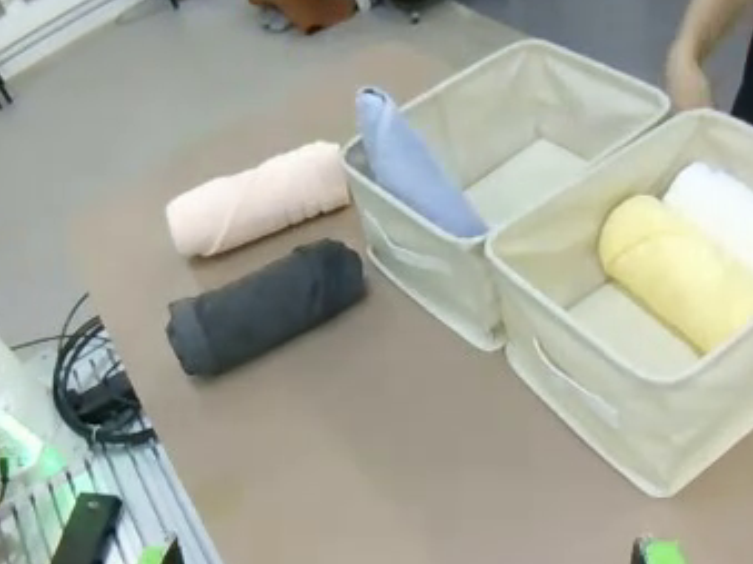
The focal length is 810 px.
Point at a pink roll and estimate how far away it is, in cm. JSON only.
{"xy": [221, 214], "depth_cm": 91.0}
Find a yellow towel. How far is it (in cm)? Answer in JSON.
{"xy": [654, 252], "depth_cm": 69.9}
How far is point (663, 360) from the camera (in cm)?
70.3
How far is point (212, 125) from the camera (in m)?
2.923
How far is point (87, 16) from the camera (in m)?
3.921
